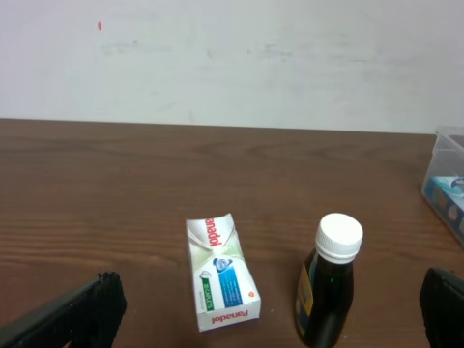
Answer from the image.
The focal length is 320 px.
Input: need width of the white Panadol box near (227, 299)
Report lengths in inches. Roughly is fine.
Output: 2 inches
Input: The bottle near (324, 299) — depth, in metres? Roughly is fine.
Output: 0.22 metres
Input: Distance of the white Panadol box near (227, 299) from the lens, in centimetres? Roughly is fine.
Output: 25 centimetres
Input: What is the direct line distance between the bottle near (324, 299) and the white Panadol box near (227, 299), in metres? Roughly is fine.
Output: 0.08 metres
